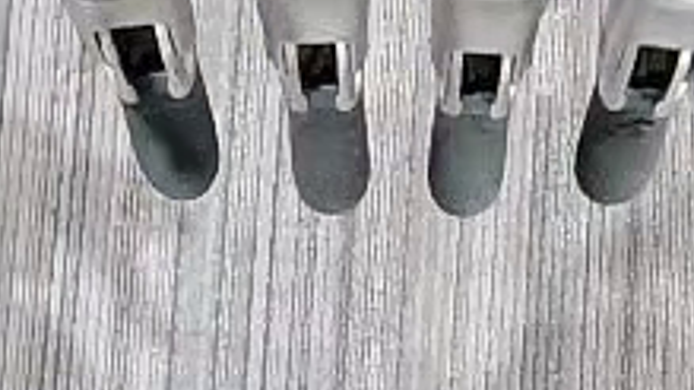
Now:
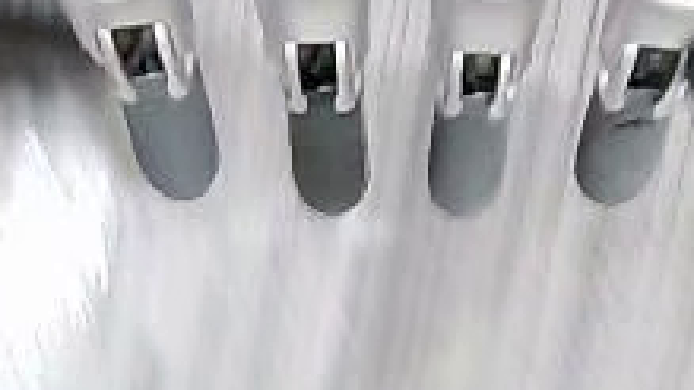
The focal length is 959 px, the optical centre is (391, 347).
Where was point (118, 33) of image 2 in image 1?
on the gripper
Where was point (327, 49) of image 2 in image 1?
on the gripper
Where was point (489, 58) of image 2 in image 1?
on the gripper
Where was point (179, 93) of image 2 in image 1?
on the gripper
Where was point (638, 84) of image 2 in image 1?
on the gripper
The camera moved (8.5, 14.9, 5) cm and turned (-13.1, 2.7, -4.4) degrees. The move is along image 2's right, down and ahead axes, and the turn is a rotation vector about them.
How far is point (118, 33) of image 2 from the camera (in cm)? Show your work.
In image 1: it moves with the camera, so can't triangulate
Depth by eye ≈ 12.7 cm
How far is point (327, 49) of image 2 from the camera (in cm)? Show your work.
In image 1: it moves with the camera, so can't triangulate
Depth by eye ≈ 14.4 cm
